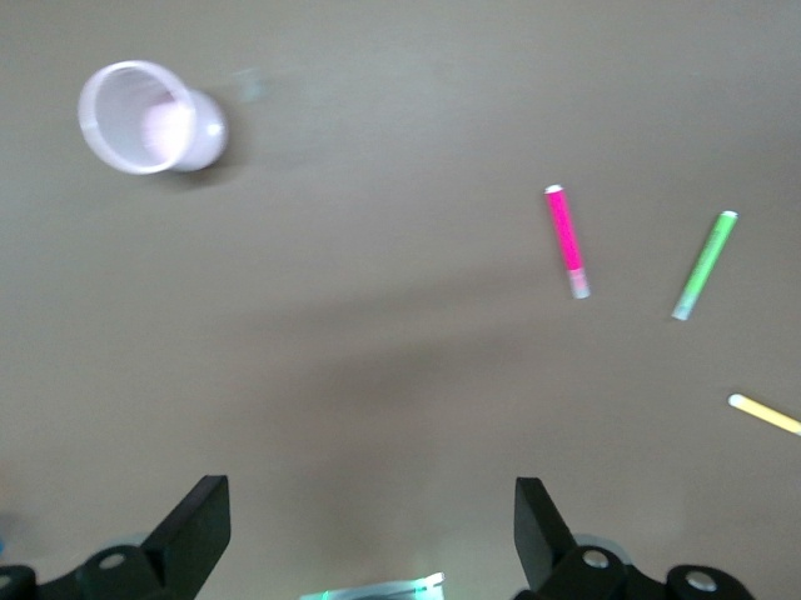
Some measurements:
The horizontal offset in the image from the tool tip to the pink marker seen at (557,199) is 17.5 cm to the right.
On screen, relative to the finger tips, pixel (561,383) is higher.
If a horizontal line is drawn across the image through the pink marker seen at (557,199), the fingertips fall below it.
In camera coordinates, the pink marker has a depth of 52.4 cm.
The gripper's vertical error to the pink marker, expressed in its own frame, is 14.5 cm up.
